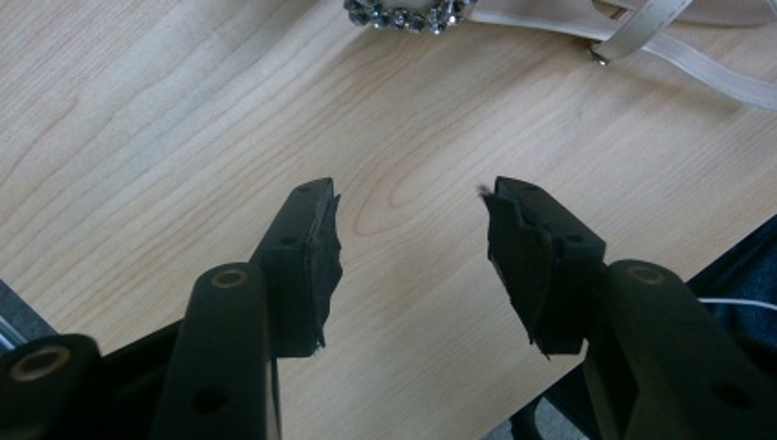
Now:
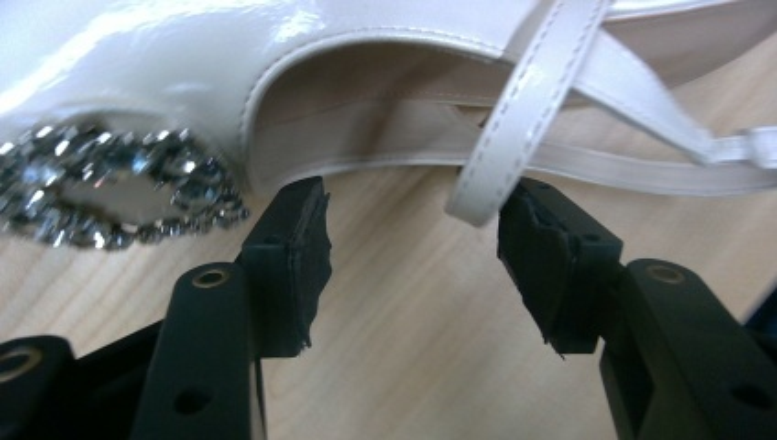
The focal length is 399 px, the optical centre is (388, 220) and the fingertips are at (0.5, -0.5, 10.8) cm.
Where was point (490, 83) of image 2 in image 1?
out of view
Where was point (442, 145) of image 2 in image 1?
[583, 22]
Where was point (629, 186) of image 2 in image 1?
[715, 85]
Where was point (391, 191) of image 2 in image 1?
[521, 61]
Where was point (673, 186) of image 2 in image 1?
[748, 94]
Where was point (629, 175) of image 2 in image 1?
[717, 76]
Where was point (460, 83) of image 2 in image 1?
out of view
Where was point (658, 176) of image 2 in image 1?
[739, 84]
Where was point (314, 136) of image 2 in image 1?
out of view
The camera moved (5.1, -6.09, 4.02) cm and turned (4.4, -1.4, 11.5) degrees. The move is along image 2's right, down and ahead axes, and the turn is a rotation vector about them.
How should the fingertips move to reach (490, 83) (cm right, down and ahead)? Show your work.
Match in image 1: out of view, so can't triangulate
Estimated depth ≈ 13.1 cm
Right of the camera = (x - centre x) · depth / focal length = (490 - 388) · 13.1 / 399 = 3.3 cm
Down from the camera = (y - centre y) · depth / focal length = (83 - 220) · 13.1 / 399 = -4.5 cm
From the fingertips = (right, down, depth) - fingertips = (3.3, -4.5, 13.1) - (0.5, -0.5, 10.8) = (2.8, -4.0, 2.3) cm
If I closed now, would that point be between the fingertips? no
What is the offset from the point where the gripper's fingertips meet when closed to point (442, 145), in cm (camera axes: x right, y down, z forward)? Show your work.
Match in image 1: (583, 22)
Lens distortion: small
Without the rotation = (583, 22) rotated by (-4.4, 1.4, -11.5) degrees = (548, 22)
Shift in y = 22 - 145 = -123 px
Pixels from centre = 22 - 220 = -198 px
Depth = (focal length · move down - pixels from centre · move ahead) / shift = (399 · (-6.09) - (-198) · 4.02) / (-123) = (-2429.91 - (-795.96)) / (-123) = -1633.95 / (-123) = 13.3 cm
Right of the camera = (x - centre x) · depth / focal length = (442 - 388) · 13.3 / 399 = 1.8 cm
Down from the camera = (y - centre y) · depth / focal length = (145 - 220) · 13.3 / 399 = -2.5 cm
From the fingertips = (right, down, depth) - fingertips = (1.8, -2.5, 13.3) - (0.5, -0.5, 10.8) = (1.3, -2.0, 2.5) cm
If I closed now, would that point be between the fingertips? no
